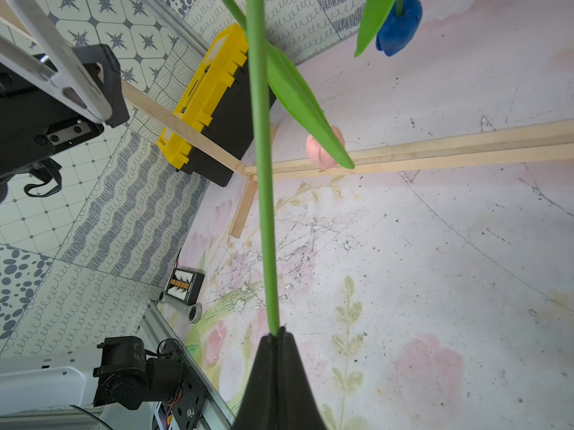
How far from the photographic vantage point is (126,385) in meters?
0.370

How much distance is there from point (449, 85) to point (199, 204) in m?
0.691

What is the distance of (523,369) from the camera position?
0.199 metres

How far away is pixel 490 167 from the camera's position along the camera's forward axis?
26.5 cm

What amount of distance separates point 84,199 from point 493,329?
0.782 metres

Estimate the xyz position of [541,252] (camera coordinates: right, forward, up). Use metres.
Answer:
(0.214, 0.217, -0.030)

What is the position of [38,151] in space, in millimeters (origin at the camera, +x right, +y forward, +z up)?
(-204, 184, 48)

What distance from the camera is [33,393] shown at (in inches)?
12.37

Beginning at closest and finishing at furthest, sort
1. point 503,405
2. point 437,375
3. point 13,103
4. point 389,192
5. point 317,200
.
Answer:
point 13,103 → point 503,405 → point 437,375 → point 389,192 → point 317,200

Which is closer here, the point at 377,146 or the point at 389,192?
the point at 389,192

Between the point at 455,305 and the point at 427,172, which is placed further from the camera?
the point at 427,172

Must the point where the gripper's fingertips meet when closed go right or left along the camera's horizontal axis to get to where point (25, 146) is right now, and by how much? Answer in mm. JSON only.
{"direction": "left", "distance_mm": 204}

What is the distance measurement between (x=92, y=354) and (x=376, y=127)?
564mm

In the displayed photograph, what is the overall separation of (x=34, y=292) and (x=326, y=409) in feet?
2.208

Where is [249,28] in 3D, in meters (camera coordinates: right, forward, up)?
(-0.010, 0.061, 0.045)

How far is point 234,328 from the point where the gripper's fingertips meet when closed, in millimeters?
366

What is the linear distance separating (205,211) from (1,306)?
0.470 meters

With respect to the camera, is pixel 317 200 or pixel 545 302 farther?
pixel 317 200

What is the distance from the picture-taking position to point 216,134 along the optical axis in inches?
22.69

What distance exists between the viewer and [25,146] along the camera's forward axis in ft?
0.586

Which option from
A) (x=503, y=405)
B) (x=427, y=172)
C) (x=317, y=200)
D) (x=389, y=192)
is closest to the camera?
(x=503, y=405)

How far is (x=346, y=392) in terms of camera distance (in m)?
0.271

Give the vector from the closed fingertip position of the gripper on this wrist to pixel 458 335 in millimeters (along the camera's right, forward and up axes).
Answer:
(160, 135, -54)

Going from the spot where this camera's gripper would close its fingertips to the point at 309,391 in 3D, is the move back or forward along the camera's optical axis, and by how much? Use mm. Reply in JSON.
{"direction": "back", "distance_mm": 28}

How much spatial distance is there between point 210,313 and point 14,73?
1.406 ft

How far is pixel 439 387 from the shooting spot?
225 millimetres

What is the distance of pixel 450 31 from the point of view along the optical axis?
1.194ft
